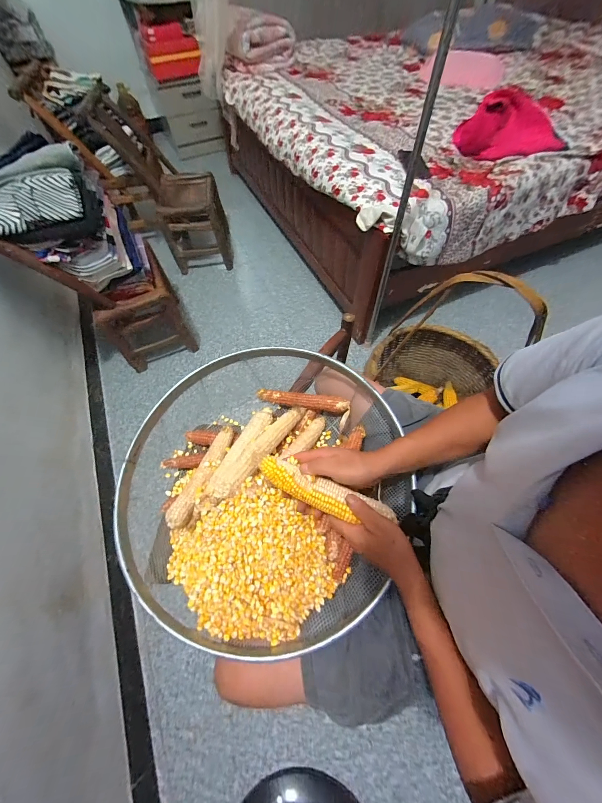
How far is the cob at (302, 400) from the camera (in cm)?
61.8
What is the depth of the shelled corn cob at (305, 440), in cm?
58.8
